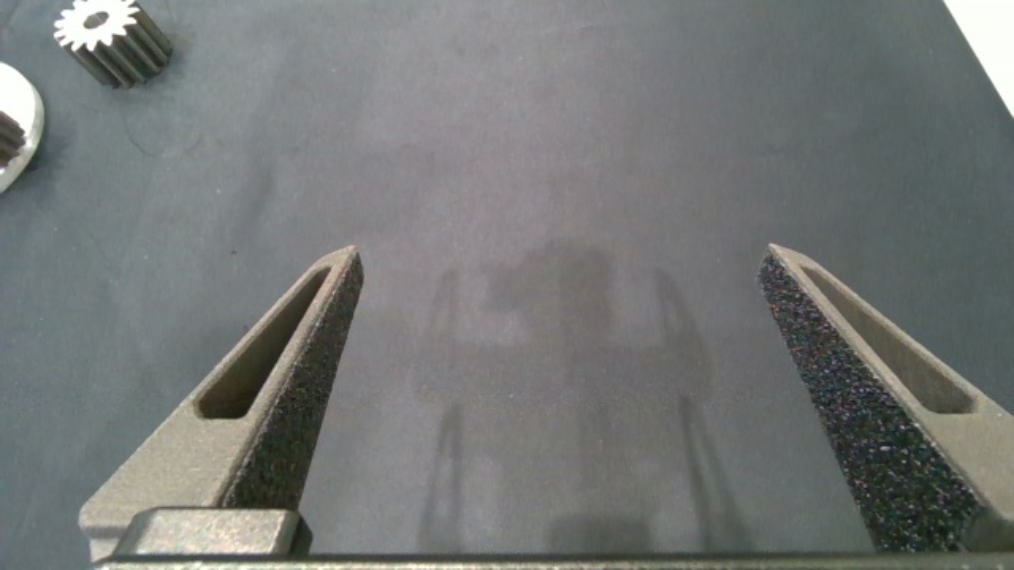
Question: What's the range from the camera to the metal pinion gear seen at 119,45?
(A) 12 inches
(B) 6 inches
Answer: (A)

